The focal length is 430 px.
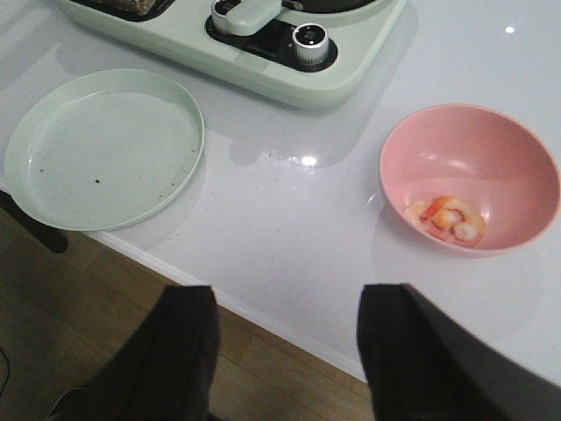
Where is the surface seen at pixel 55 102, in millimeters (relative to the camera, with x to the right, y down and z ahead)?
(-226, -99, 441)

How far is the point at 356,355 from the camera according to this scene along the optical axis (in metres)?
0.327

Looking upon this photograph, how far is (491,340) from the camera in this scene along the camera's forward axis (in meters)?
0.328

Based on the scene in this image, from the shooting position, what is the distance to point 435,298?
13.57 inches

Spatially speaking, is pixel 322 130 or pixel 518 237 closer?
pixel 518 237

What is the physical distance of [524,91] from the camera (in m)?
0.443

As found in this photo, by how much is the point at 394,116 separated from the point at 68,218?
1.054 feet

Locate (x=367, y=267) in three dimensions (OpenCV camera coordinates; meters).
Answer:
(0.075, 0.056, 0.359)

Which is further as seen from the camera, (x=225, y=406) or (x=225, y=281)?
(x=225, y=406)

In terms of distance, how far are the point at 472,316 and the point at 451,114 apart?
163mm

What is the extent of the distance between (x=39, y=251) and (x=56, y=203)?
3.239ft

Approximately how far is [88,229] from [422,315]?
33.4 cm

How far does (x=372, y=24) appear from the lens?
41.2 cm

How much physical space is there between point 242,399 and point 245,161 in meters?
0.783

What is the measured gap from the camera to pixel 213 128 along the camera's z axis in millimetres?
434

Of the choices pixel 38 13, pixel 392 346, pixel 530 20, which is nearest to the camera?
pixel 392 346

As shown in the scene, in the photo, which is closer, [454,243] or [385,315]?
[385,315]

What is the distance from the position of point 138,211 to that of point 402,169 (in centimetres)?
23.5

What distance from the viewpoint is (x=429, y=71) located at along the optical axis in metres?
0.460

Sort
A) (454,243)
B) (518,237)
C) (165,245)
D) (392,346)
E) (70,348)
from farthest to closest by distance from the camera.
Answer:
(70,348)
(165,245)
(454,243)
(518,237)
(392,346)

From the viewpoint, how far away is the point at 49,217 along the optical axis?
38.3 cm

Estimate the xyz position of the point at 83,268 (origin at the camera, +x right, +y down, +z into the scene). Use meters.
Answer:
(-0.542, 0.191, 1.213)

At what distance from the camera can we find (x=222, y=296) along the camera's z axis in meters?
0.353
